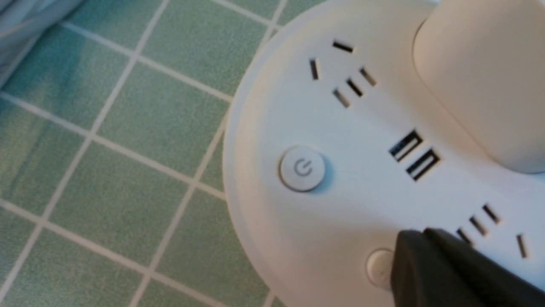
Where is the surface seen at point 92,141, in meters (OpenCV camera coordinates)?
(-0.074, -0.007, 0.160)

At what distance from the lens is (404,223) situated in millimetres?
128

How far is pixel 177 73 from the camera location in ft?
0.546

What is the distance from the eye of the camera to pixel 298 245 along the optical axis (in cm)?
12.6

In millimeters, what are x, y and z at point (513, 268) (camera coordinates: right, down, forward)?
(80, 37, 128)

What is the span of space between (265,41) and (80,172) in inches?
3.75

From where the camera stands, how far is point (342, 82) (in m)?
0.136

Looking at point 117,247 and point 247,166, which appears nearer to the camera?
point 247,166

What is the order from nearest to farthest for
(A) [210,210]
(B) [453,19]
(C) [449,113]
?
(B) [453,19], (C) [449,113], (A) [210,210]

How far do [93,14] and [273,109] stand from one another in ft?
0.321

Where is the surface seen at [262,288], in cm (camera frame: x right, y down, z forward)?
(-0.4, 5.2, 15.3)

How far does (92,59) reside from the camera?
0.544 ft

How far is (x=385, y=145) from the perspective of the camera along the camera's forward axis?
13.3 centimetres

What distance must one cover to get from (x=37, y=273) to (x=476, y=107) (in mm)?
169

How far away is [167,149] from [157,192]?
1.9 cm

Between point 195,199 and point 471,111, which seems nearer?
point 471,111

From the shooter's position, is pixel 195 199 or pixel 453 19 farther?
pixel 195 199

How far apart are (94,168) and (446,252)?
0.434 ft

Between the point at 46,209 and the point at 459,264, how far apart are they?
0.487ft

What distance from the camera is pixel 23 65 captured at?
0.164 meters

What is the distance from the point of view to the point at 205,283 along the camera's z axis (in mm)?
152

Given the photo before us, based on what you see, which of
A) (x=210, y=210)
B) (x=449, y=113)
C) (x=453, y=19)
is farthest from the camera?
(x=210, y=210)

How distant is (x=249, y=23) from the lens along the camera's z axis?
0.172 meters
